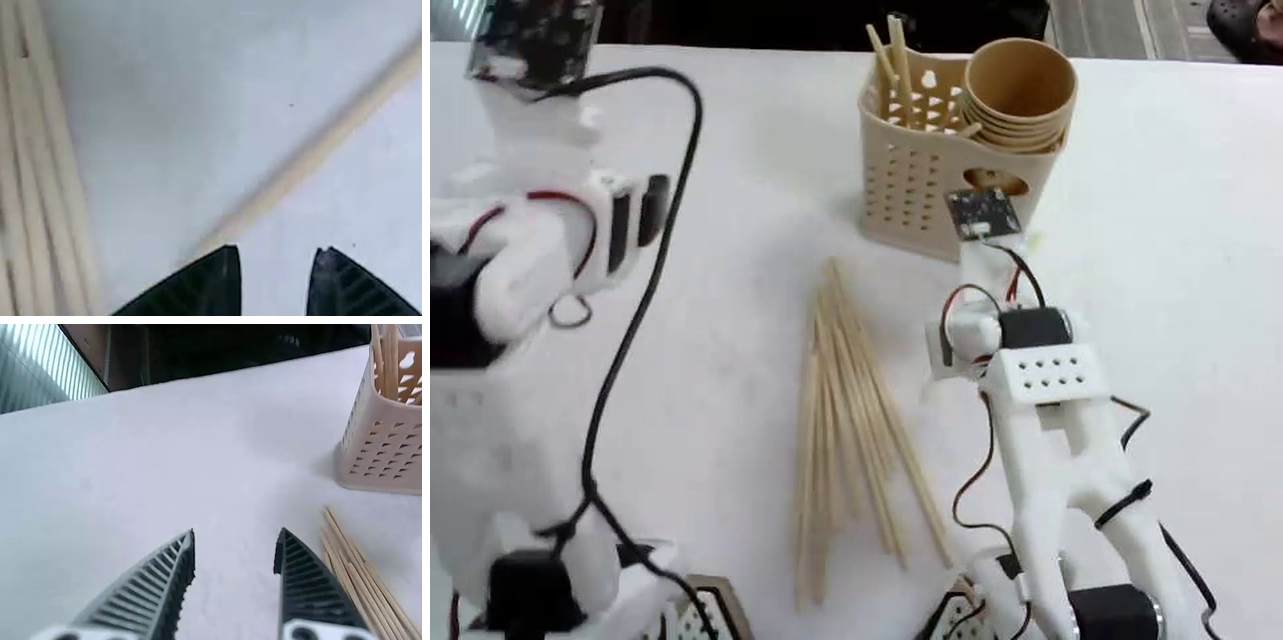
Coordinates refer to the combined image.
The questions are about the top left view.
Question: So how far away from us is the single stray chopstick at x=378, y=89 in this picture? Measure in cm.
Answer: 17.3

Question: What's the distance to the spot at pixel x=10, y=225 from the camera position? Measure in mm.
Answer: 186

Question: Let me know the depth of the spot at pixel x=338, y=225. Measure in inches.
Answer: 6.9

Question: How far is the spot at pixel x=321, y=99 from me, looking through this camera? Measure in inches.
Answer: 6.9

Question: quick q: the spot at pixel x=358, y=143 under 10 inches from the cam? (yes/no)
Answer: Yes.

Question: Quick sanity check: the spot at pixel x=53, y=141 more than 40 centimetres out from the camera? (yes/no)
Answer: No.

